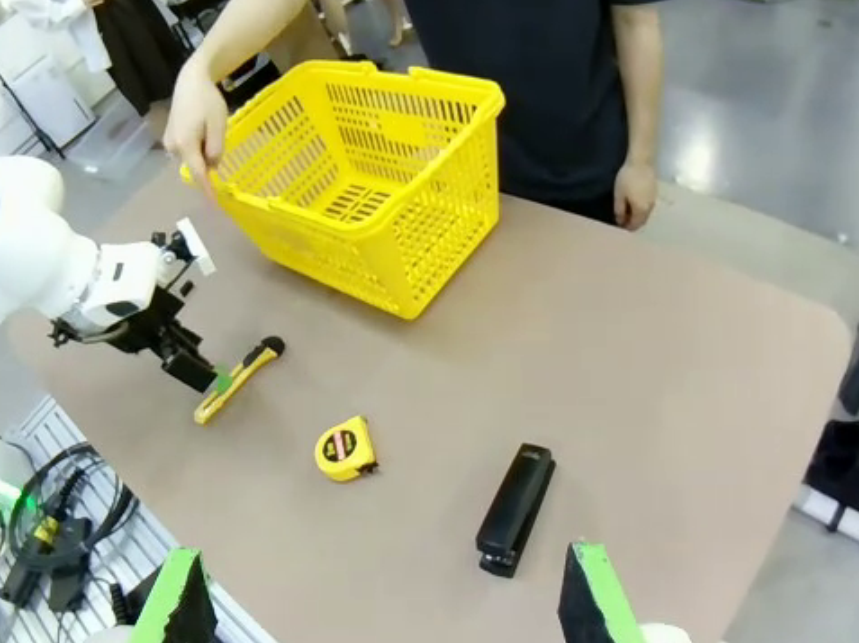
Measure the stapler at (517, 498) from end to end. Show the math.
Actual span ≈ 12.1 cm
Edges: (489, 571), (538, 445)
Span in the image = √((538 - 489)² + (571 - 445)²) = 135 px
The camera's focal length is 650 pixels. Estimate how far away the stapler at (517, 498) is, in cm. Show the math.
Distance = focal length · actual span / span in the image = 650 · 12.1 / 135 = 58.3 cm
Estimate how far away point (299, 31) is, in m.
2.122
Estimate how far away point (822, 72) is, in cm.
211.5
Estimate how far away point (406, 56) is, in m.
3.012
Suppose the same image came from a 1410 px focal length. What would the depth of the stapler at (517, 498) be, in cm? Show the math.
Distance = focal length · actual span / span in the image = 1410 · 12.1 / 135 = 126.4 cm
